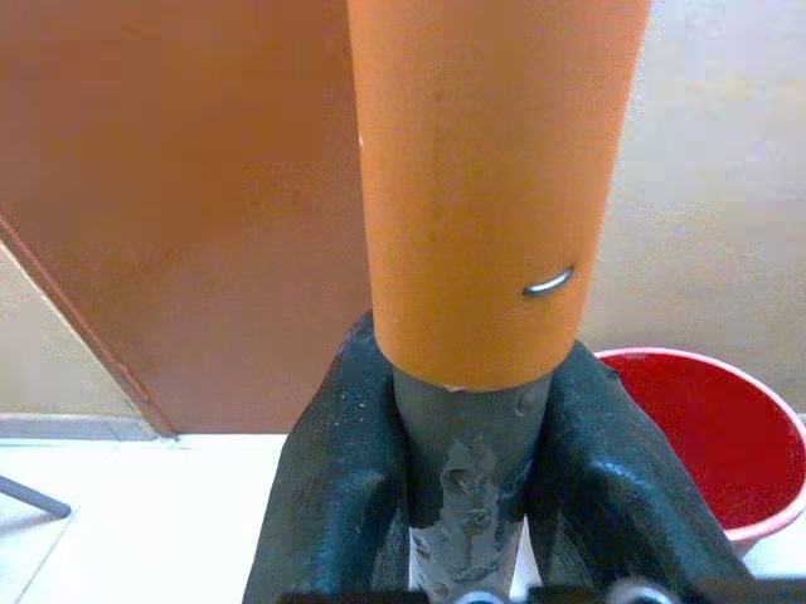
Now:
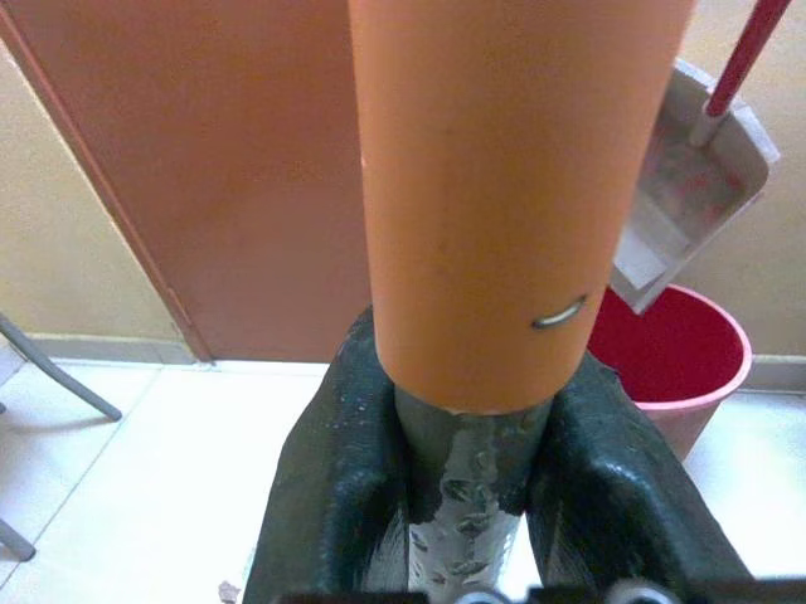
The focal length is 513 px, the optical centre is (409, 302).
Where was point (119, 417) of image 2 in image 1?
[67, 512]
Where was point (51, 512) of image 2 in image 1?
out of view
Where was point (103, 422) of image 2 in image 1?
[50, 519]
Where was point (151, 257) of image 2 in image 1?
[94, 331]
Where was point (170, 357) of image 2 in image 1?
[127, 435]
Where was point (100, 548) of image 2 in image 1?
out of view
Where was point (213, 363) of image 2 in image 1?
[176, 438]
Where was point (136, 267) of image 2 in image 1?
[78, 342]
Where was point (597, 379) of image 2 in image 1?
on the gripper
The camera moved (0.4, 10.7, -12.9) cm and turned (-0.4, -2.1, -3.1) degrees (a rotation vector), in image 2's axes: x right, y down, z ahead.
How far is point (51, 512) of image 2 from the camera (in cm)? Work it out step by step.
Match in image 1: out of view, so can't triangulate
Estimated depth ≈ 97.0 cm
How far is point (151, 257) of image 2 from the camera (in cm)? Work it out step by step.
Match in image 1: (94, 331)
Lens distortion: small
With the camera's turn undone = (94, 331) rotated by (0.4, 2.1, 3.1) degrees = (118, 311)
Shift in y = 311 - 257 = 54 px
Pixels from centre = 311 - 302 = 9 px
Depth = (focal length * move down - pixels from centre * move ahead) / shift = (513 * 10.7 - 9 * (-12.9)) / 54 = (5489.1 - (-116.1)) / 54 = 5605.2 / 54 = 103.8 cm
